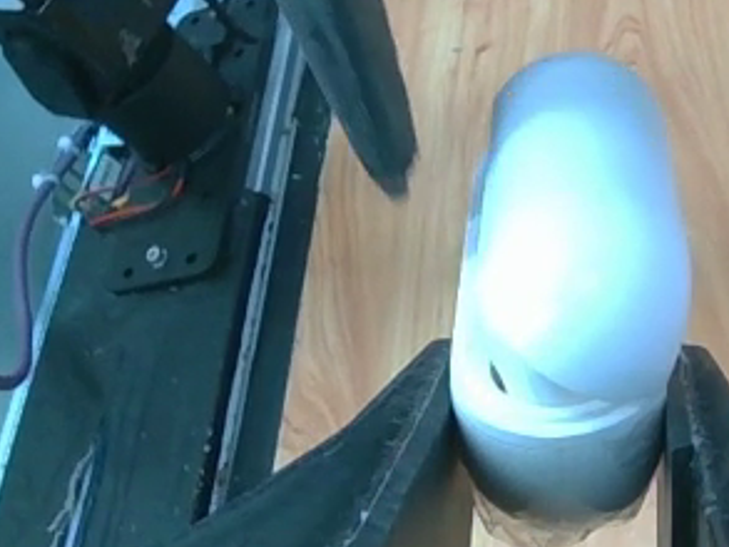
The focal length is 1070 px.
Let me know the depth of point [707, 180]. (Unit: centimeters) Approximately 44.5 centimeters.
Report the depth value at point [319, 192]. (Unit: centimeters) Point [319, 192] sits about 56.6 centimeters away.
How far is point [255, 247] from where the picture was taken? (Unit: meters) 0.571 meters.
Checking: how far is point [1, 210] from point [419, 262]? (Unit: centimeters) Roughly 30.5 centimeters in a straight line.
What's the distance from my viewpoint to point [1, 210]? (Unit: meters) It's about 0.695 meters away.
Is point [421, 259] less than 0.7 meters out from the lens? yes
